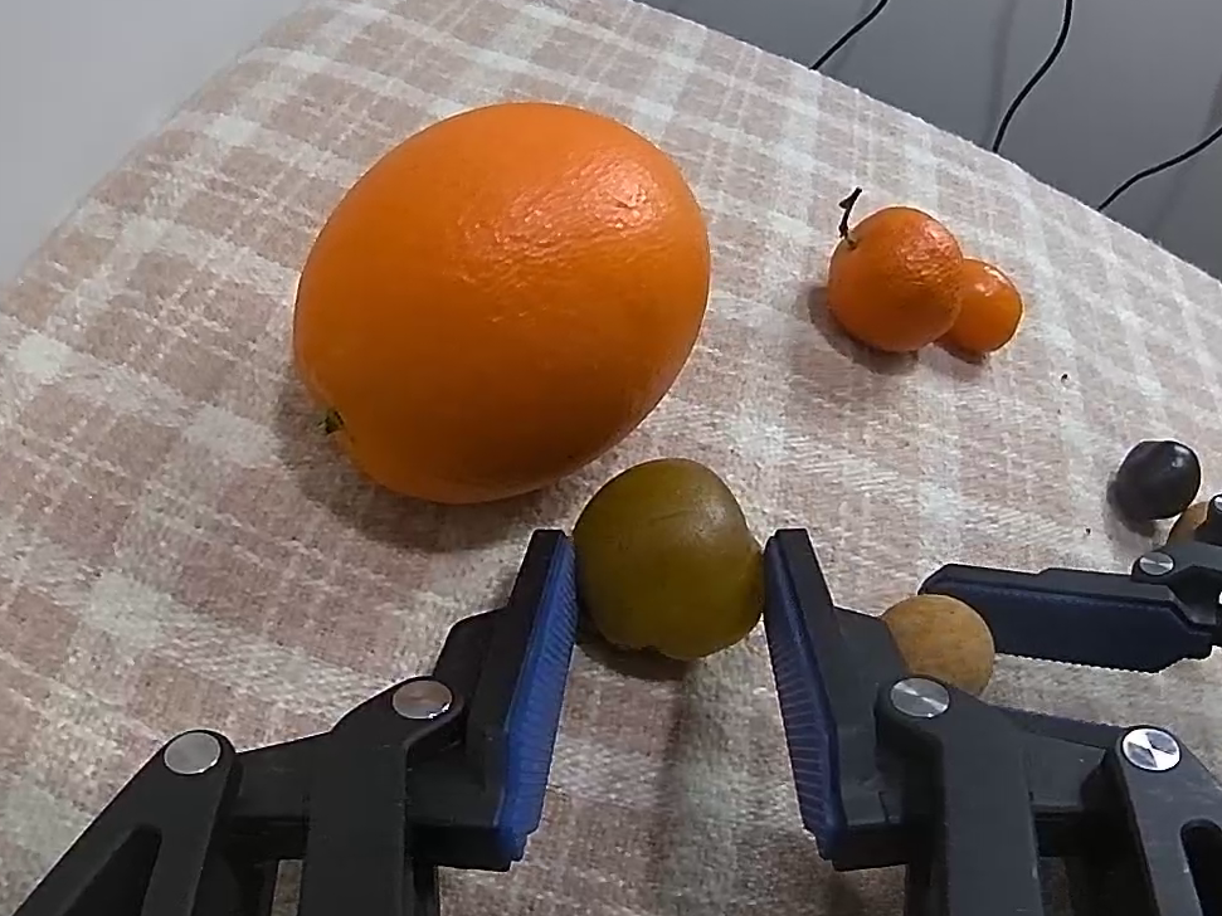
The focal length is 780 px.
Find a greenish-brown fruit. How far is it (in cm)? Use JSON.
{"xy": [671, 558], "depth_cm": 11.3}
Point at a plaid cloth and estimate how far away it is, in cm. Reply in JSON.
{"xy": [58, 400], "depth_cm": 11.2}
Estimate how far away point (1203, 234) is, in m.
0.498
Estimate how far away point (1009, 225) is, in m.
0.261
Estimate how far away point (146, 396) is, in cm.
12.0
